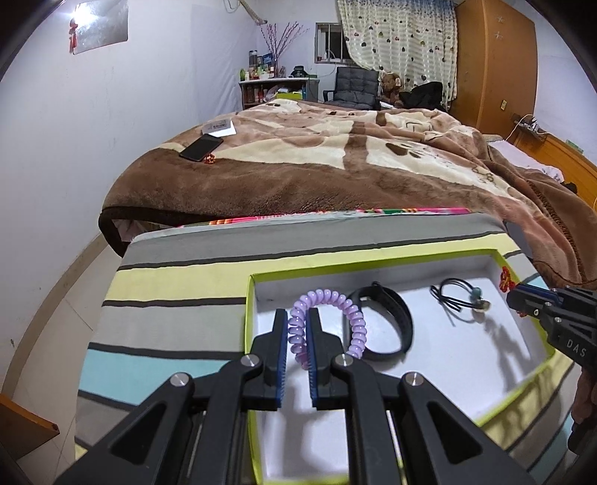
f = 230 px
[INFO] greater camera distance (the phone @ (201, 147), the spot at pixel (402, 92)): The spot at pixel (402, 92)
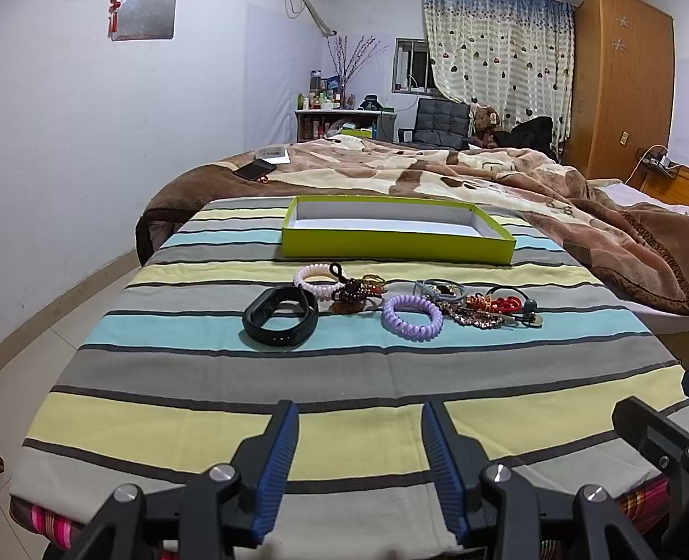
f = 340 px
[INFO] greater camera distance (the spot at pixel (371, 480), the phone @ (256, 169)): The phone @ (256, 169)
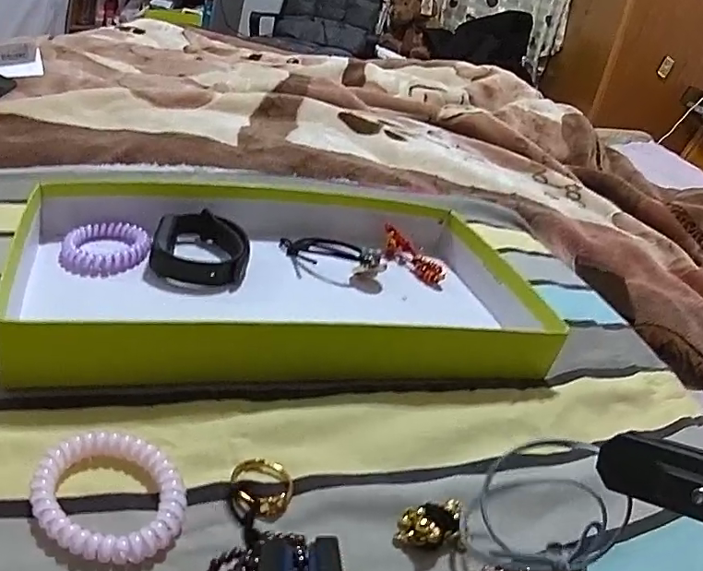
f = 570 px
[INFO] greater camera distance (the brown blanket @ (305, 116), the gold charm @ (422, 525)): The brown blanket
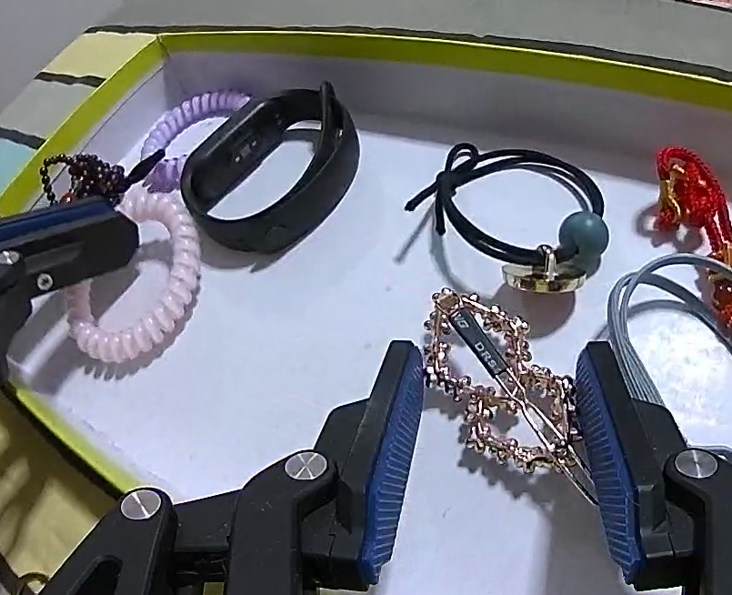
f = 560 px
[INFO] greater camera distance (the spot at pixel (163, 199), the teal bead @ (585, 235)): The spot at pixel (163, 199)
